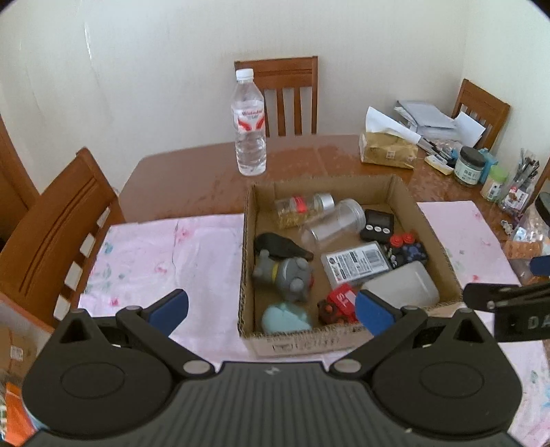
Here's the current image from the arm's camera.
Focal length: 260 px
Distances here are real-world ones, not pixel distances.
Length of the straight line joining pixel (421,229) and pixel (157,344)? about 0.356 meters
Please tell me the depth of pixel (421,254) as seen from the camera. about 0.303 meters
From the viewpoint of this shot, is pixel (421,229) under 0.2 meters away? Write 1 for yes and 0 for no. 0
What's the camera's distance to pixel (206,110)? about 1.157 meters
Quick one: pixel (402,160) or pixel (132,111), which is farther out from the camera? pixel (132,111)
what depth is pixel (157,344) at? about 0.068 meters
